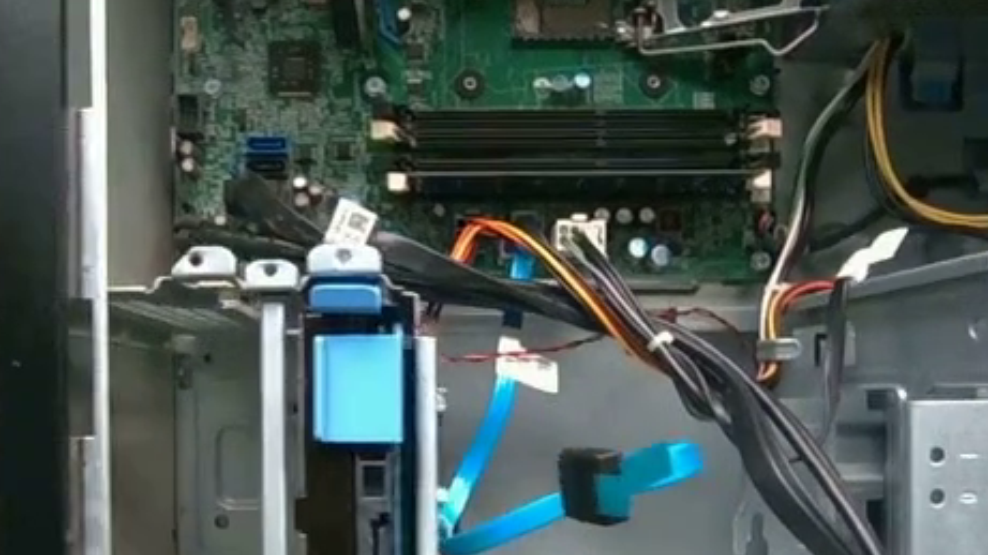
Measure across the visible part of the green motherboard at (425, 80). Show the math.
Physical span ~ 24.3 cm
Edges: (176, 80), (774, 80)
Span in the image = 774 - 176 = 598 px
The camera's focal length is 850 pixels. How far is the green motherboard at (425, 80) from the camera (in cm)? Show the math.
Distance = focal length * physical span / span in the image = 850 * 24.3 / 598 = 34.5 cm
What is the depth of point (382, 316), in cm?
21.8
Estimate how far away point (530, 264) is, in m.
0.31
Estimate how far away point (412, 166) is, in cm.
33.4
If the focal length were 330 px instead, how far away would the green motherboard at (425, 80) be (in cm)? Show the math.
Distance = focal length * physical span / span in the image = 330 * 24.3 / 598 = 13.4 cm
